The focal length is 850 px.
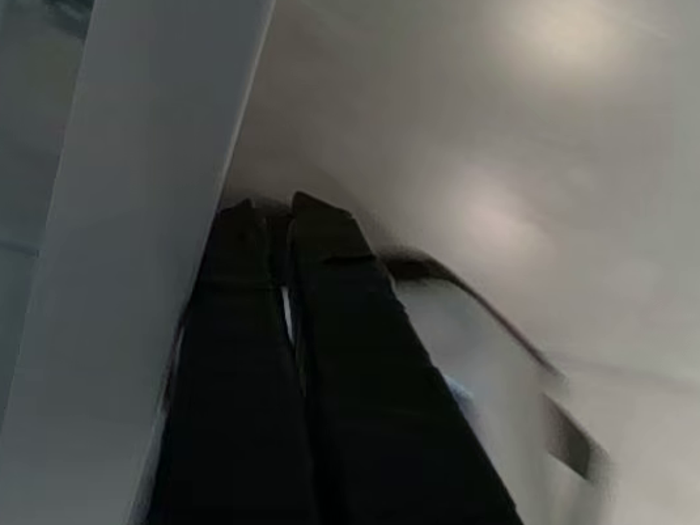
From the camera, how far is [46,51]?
2.557ft

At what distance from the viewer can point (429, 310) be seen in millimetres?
720

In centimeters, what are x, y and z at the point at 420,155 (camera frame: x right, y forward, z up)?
(6.8, 91.4, 11.2)

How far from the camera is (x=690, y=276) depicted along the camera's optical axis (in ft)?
3.461

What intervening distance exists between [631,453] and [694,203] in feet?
1.113

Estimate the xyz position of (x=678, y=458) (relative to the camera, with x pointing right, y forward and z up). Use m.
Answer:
(0.414, 1.173, -0.254)

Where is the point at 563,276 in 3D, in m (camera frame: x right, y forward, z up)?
(0.234, 1.016, -0.017)

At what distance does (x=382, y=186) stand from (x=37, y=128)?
0.361 m

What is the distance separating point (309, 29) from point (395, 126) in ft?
0.446

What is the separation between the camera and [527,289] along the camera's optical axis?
101.2 cm

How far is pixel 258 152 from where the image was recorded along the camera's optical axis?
34.41 inches

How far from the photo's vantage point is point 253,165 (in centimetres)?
87.9

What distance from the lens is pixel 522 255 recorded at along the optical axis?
99.2cm

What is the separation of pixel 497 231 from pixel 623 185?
143 mm

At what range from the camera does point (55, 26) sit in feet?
2.528

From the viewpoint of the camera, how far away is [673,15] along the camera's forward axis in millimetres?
920

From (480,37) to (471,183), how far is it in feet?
0.503

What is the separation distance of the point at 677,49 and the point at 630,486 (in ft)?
1.856
